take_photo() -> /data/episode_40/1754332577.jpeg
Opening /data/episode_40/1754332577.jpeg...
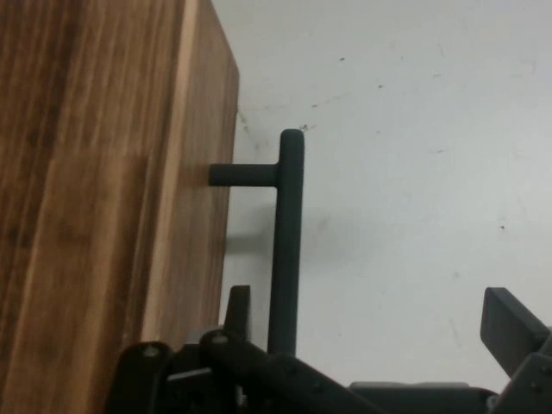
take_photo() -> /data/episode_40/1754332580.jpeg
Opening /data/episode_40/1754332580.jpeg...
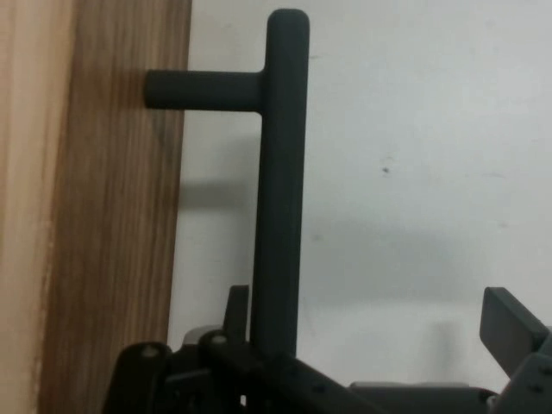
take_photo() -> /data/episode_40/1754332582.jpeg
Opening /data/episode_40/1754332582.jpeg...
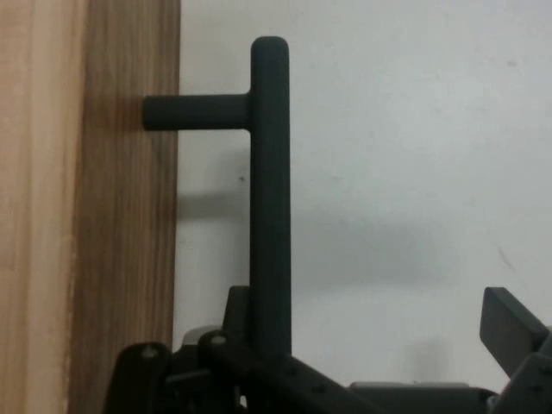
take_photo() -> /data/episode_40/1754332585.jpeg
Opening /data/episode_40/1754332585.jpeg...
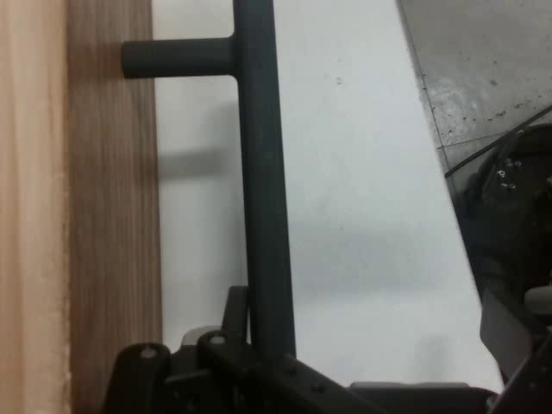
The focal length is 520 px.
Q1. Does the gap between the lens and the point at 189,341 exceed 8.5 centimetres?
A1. yes

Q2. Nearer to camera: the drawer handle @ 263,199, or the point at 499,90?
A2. Should be the drawer handle @ 263,199.

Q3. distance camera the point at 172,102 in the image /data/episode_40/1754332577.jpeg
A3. Roughly 25.6 centimetres from the viewpoint.

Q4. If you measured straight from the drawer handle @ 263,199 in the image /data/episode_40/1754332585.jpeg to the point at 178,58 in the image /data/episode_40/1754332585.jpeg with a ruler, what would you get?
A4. approx 5.5 centimetres

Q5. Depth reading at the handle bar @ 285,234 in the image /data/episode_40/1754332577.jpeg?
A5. Roughly 28.5 centimetres.

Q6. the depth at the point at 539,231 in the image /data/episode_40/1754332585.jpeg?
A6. It's 66.3 centimetres away.

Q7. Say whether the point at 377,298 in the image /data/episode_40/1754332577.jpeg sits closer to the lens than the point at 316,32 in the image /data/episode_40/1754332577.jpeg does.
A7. yes

